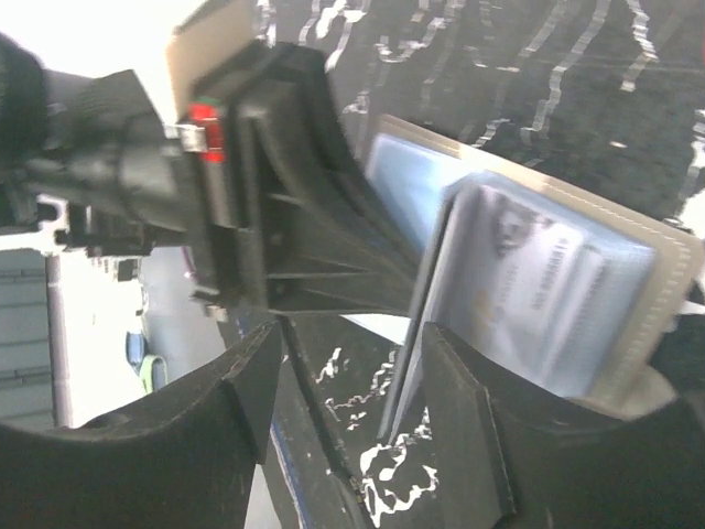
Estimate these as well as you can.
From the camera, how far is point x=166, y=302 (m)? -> 0.765 meters
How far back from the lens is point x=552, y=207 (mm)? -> 161 millimeters
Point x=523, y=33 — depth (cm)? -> 18.0 centimeters
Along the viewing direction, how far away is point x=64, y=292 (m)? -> 2.516 meters
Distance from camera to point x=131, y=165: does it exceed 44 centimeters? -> nope
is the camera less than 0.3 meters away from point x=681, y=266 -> yep
